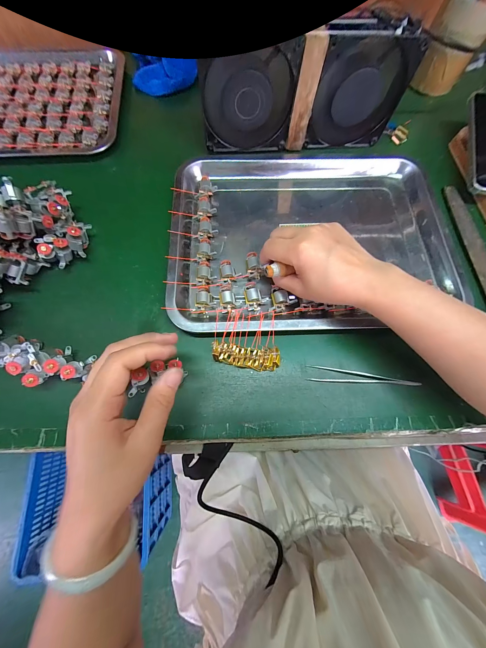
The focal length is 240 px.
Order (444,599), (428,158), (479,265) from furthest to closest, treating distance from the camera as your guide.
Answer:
(428,158) > (479,265) > (444,599)

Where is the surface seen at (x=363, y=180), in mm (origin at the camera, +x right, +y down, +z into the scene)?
(180, -214, 354)

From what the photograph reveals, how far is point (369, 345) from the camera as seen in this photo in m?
0.271

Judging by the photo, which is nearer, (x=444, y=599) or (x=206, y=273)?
(x=444, y=599)

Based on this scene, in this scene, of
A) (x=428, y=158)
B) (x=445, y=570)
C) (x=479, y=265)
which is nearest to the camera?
(x=445, y=570)

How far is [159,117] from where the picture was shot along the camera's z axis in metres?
0.409

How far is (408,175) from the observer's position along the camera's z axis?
0.340 meters

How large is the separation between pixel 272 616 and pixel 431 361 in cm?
23.7

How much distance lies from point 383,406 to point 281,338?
127 millimetres

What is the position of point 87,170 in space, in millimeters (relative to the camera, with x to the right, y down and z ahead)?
(-224, -221, 340)

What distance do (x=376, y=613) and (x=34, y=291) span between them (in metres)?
0.433

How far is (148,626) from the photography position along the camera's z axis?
2.478 feet

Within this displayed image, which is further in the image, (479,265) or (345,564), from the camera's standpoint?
(479,265)

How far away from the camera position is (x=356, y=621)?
0.529 ft

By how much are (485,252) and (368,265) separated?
0.231 m

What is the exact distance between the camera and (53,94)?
386mm

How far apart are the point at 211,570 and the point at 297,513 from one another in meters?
0.169

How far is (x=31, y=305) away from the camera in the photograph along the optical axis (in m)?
0.282

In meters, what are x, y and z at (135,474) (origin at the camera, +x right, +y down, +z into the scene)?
(-0.070, 0.098, 0.154)

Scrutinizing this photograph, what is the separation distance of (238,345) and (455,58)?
581 mm

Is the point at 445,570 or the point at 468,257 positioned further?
the point at 468,257

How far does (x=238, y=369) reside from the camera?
26.2 centimetres

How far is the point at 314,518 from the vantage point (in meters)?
0.304
